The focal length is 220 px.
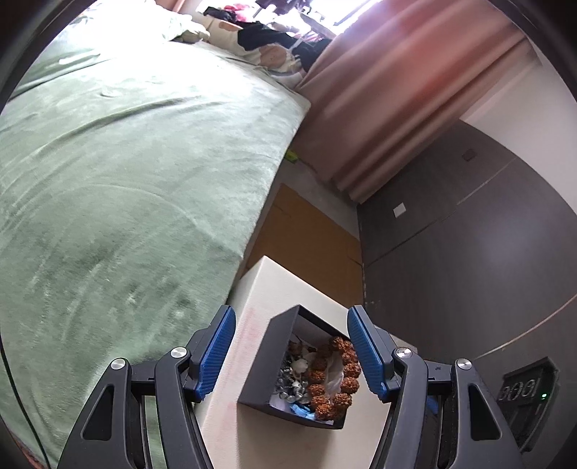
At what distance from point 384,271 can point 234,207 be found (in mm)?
1033

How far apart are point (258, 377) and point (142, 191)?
0.268m

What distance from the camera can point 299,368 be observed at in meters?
0.228

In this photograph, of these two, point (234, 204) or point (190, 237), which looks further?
point (234, 204)

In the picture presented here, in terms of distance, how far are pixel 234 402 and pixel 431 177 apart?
1.482 metres

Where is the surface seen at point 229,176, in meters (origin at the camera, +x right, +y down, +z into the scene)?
(-0.109, -0.133, 0.369)

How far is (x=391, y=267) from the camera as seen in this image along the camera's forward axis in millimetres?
1119

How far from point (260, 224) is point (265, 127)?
499 mm

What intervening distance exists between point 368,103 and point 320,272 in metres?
1.106

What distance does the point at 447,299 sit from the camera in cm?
73.2

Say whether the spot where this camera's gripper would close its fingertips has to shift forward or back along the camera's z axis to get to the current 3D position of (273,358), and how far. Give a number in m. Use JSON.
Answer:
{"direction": "forward", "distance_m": 0.066}

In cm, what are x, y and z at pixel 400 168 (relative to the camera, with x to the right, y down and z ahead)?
(82.8, -62.0, 144.0)

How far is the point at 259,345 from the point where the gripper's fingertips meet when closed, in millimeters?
138

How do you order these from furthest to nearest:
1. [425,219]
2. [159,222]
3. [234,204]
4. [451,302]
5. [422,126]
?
1. [422,126]
2. [425,219]
3. [451,302]
4. [234,204]
5. [159,222]

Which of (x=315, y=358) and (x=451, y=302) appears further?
(x=451, y=302)

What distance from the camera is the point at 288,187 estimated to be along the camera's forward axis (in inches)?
52.12

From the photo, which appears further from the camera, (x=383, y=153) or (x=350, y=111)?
(x=383, y=153)

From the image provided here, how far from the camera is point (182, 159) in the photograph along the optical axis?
31.7 cm

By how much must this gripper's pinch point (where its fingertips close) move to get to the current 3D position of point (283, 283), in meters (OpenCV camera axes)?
(-0.010, 0.012, 0.186)

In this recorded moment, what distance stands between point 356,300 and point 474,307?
2.090ft

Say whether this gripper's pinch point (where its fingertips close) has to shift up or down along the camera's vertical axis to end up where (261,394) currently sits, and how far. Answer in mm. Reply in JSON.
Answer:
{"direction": "down", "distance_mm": 94}

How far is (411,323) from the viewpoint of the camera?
831mm

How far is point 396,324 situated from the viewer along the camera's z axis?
89.8cm

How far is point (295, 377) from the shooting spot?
22.5 cm

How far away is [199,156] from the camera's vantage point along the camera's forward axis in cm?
34.9

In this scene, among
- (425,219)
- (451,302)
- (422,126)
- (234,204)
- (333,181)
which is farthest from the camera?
(333,181)

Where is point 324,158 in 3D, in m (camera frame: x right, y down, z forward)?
(0.241, -0.658, 1.469)
